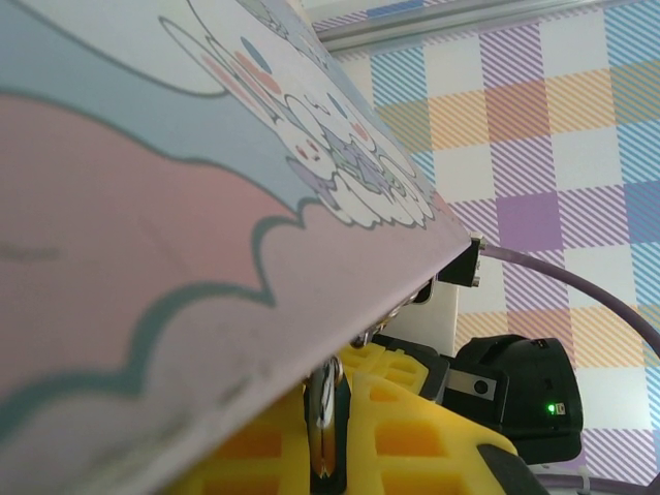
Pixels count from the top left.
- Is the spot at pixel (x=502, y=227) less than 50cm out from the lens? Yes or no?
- No.
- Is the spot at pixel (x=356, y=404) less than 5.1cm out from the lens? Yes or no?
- No.
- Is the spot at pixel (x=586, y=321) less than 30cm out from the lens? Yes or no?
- No.
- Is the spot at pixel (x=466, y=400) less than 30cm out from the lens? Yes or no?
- Yes.
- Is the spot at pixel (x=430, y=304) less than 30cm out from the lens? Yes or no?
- Yes.
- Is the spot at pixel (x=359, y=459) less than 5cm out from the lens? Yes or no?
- No.
